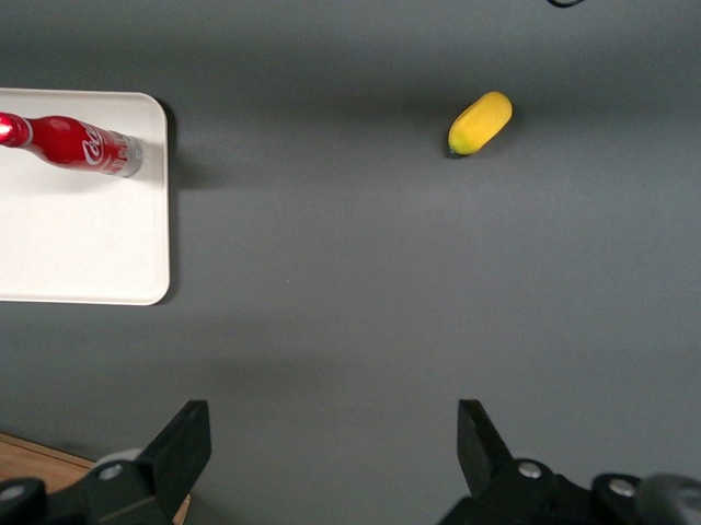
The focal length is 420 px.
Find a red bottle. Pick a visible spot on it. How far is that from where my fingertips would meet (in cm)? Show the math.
Where the fingertips would meet: pixel (329, 407), depth ≈ 15.5 cm
Red bottle: pixel (64, 141), depth ≈ 40.5 cm
Ahead = object depth - fingertip depth = 40.5 - 15.5 = 25.0 cm
Right of the fingertips ≈ -27.3 cm
Down from the fingertips ≈ -17.1 cm
Distance = √(ahead² + right² + down²) = √(25.0² + (-27.3)² + (-17.1)²) = 40.8 cm
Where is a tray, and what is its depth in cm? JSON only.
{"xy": [83, 235], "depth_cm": 54.3}
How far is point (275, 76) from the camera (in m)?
0.52
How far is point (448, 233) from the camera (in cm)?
54.4
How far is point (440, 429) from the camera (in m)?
0.57
